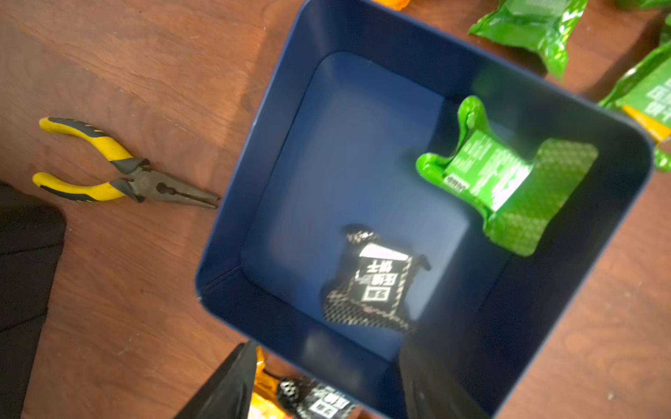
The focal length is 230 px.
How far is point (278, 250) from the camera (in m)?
0.198
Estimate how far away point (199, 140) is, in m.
0.202
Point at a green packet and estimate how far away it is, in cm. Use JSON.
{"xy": [518, 192], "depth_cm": 15.2}
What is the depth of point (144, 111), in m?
0.208
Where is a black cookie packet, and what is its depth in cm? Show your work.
Location: (378, 271)
Opposite edges: (365, 325), (388, 247)
Apparent size = √((388 − 365)² + (325 − 247)²) = 81 px
Physical size ≈ 5.9 cm
Depth = focal length × physical size / apparent size = 230 × 5.9 / 81 = 16.8 cm
